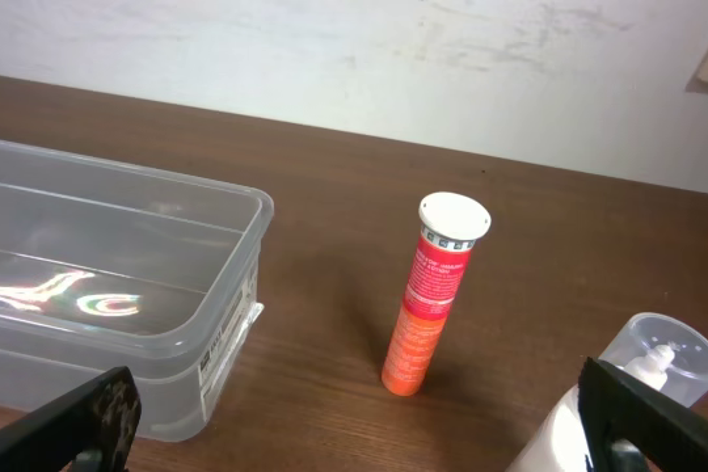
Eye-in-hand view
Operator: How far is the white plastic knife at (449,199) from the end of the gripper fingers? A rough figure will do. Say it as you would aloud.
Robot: not in frame
Operator: how far forward must the claw go to be level with the white cap at (455,215)
A rough figure will do. Say it as you would aloud.
Robot: twelve centimetres
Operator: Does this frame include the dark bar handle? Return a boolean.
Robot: false
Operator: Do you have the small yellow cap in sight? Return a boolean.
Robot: false
